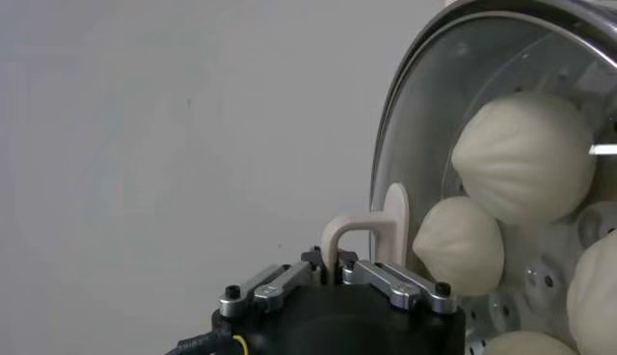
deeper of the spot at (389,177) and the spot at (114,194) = spot at (114,194)
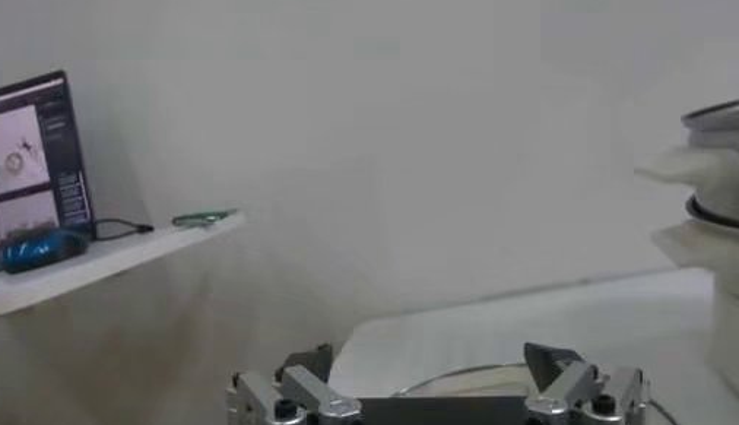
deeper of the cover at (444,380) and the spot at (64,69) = spot at (64,69)
